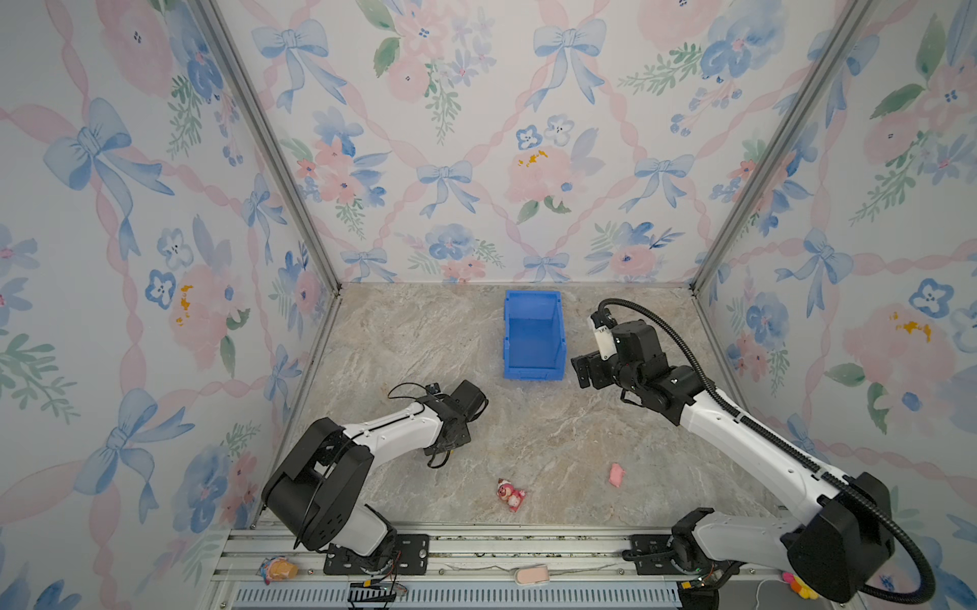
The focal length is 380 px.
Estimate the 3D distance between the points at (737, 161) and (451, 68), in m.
0.719
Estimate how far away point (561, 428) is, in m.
0.927
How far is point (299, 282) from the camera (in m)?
1.064
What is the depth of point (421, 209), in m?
1.055
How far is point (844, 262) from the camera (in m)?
0.740
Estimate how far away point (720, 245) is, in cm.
110.5
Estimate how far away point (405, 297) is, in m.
1.199
